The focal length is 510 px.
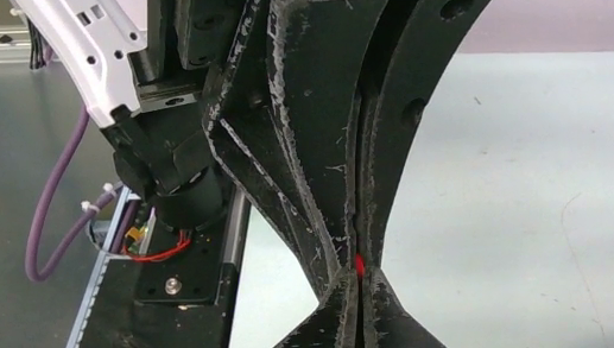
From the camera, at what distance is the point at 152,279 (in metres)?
0.464

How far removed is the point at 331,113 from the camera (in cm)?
11.9

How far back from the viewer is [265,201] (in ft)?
0.571

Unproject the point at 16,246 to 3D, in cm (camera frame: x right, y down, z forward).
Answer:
(-27.8, 7.1, 51.8)

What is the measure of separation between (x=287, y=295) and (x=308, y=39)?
0.373 metres

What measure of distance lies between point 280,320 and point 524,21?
1.674ft

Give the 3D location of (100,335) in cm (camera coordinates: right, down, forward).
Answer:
(-17.2, 13.6, 43.8)

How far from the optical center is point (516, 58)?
0.628 metres

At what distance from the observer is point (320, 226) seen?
14.1 cm

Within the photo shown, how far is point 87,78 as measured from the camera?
37.9cm

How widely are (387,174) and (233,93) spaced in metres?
0.046

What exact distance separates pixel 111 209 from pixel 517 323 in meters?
0.404

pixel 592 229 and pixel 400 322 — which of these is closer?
pixel 400 322

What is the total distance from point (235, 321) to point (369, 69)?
0.360 meters

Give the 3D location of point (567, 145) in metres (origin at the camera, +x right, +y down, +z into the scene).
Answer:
(0.278, -0.031, 0.524)

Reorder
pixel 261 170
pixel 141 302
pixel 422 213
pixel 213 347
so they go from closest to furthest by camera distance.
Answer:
pixel 261 170
pixel 213 347
pixel 141 302
pixel 422 213

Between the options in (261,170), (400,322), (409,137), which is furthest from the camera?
(261,170)

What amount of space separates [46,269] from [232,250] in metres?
0.170

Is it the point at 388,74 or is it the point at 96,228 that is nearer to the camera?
the point at 388,74

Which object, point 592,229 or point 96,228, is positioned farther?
point 96,228

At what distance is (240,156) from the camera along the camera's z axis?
0.170m

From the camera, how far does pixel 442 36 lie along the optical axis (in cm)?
11.0

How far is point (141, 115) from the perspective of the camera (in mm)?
391
